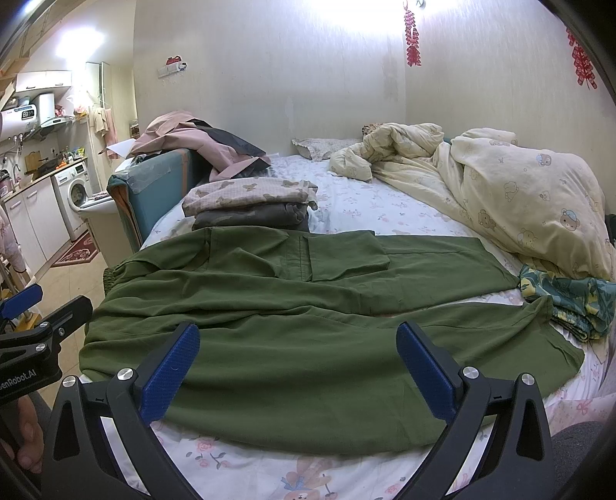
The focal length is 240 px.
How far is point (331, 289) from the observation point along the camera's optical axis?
37.7cm

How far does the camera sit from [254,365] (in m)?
0.27

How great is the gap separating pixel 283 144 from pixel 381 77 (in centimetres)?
93.6

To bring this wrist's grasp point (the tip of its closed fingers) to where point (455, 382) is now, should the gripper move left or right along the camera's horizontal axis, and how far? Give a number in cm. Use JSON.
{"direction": "right", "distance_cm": 5.1}

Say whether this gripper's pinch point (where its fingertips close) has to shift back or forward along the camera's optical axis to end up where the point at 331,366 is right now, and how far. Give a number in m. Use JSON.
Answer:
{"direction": "forward", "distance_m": 0.136}

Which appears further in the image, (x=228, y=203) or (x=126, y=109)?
(x=126, y=109)

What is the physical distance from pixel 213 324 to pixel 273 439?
0.20 meters

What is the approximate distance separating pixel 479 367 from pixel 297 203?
0.49 meters

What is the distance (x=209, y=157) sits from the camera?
0.92 meters

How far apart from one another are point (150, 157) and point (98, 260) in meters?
1.21

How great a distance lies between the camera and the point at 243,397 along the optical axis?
236mm

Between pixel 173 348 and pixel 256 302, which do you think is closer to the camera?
pixel 173 348

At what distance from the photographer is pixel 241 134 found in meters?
1.49

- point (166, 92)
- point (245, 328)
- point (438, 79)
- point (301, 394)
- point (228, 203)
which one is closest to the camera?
point (301, 394)

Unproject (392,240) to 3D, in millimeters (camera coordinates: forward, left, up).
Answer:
(519, -216, 34)

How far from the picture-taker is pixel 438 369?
0.07 m

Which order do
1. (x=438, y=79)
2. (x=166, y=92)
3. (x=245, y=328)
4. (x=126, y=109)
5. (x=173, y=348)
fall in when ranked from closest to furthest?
(x=173, y=348) → (x=245, y=328) → (x=438, y=79) → (x=166, y=92) → (x=126, y=109)

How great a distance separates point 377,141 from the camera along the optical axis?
949 mm

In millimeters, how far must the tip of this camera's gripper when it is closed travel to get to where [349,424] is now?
170

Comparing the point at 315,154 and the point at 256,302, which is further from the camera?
the point at 315,154

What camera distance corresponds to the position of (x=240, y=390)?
24.1 centimetres

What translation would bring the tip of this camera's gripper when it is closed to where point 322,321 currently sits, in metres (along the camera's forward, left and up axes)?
(0.204, -0.033, -0.059)

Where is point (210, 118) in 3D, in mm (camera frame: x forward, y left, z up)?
(1381, 620, 959)

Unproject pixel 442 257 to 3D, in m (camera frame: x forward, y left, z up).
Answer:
(0.461, -0.320, -0.004)

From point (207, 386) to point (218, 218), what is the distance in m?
0.37

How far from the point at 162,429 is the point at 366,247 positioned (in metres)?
0.49

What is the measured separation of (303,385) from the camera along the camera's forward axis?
0.25 m
